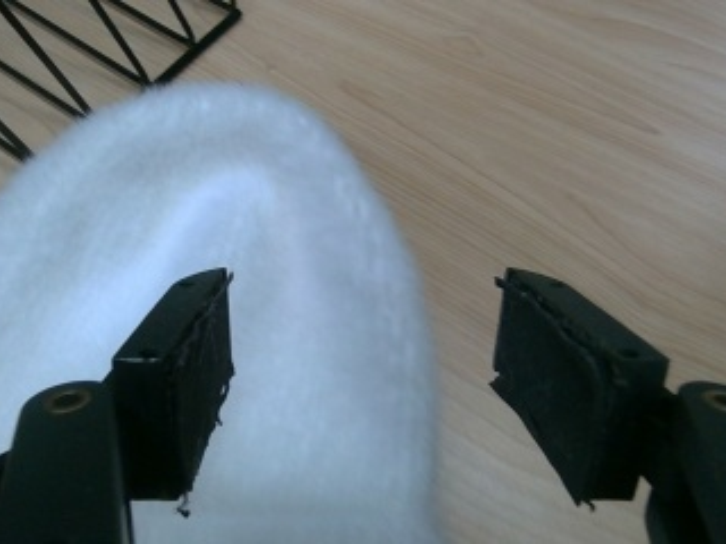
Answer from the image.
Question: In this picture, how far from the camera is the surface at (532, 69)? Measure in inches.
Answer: 9.9 inches.

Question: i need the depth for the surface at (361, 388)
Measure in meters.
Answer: 0.169 meters.

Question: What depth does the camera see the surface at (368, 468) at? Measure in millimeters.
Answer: 160 millimeters.

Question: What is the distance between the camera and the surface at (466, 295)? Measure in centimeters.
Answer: 19.9 centimeters.

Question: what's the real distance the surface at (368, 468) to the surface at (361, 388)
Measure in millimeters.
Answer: 25 millimeters.

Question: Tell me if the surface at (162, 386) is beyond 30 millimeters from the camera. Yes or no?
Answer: Yes.

